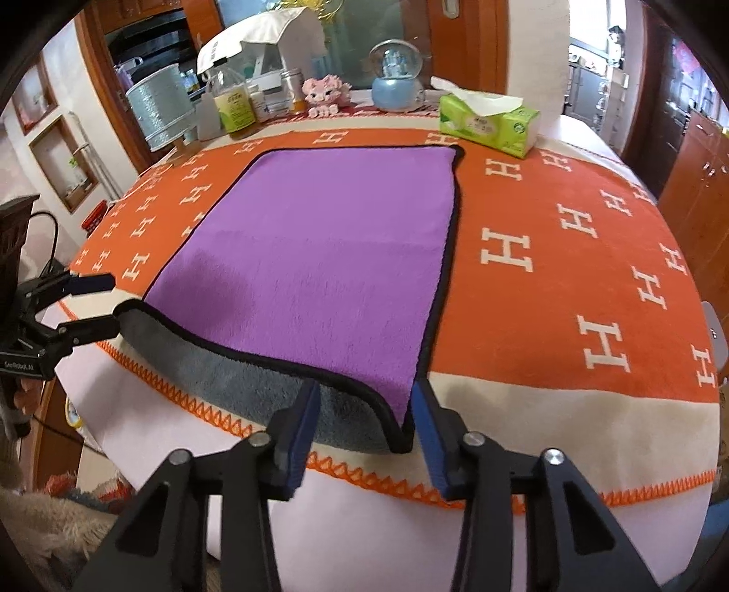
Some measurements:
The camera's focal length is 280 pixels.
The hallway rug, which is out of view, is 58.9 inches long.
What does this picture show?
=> A purple mat with black edging lies on a table with an orange and cream patterned cloth, with household items at the far end and black robot grippers in the foreground.
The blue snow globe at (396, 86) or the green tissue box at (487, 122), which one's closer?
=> green tissue box
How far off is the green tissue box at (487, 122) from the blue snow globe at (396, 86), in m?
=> 0.21
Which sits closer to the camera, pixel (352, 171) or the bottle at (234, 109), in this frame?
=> pixel (352, 171)
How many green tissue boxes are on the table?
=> One
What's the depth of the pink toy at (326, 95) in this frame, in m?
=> 0.43
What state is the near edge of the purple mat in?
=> It is folded over, showing the grey underside.
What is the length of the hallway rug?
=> 58.9 inches
